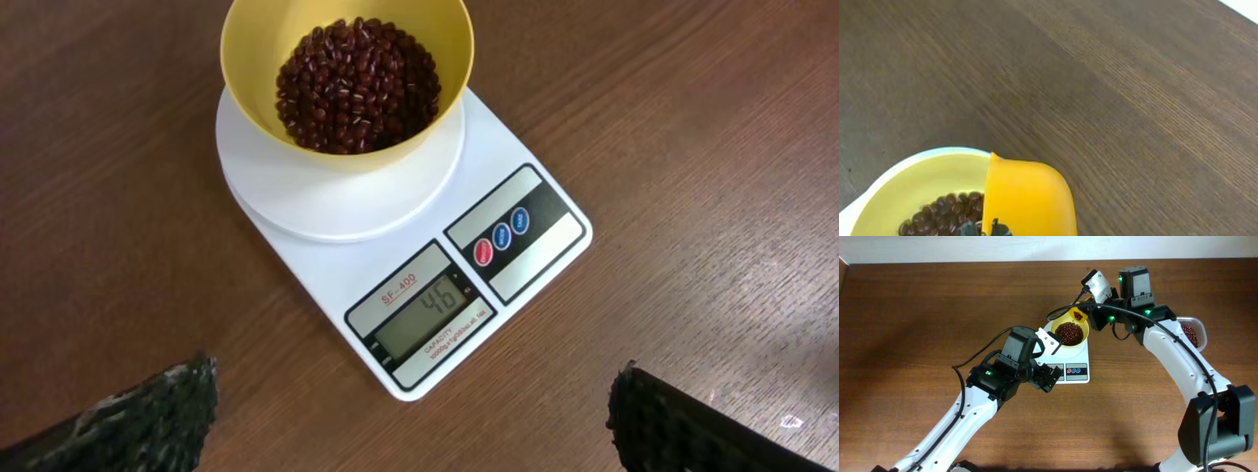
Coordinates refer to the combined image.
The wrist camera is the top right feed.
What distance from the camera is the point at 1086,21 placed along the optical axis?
368 mm

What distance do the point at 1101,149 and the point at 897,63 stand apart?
0.654ft

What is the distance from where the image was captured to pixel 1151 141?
1.041 feet

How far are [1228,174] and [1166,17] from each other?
153mm

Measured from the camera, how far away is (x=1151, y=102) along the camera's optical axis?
1.091 feet

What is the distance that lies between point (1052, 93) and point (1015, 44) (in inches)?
2.45

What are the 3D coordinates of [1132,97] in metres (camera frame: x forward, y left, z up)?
(0.334, -0.070, 0.018)

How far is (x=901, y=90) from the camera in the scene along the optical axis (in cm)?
32.6

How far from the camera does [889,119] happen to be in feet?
1.025

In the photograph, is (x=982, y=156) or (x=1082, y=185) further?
(x=1082, y=185)

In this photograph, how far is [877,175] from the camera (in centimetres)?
29.0

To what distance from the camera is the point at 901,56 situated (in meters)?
0.342

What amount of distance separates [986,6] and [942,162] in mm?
210

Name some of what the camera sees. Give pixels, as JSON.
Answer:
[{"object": "yellow scoop", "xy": [1034, 221]}]

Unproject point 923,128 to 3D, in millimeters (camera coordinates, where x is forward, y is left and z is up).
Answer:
(310, 106, -9)

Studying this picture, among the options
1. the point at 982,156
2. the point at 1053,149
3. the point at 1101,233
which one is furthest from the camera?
the point at 1053,149

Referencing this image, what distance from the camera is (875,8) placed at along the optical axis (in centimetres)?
36.5

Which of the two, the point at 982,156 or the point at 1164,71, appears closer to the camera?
the point at 982,156
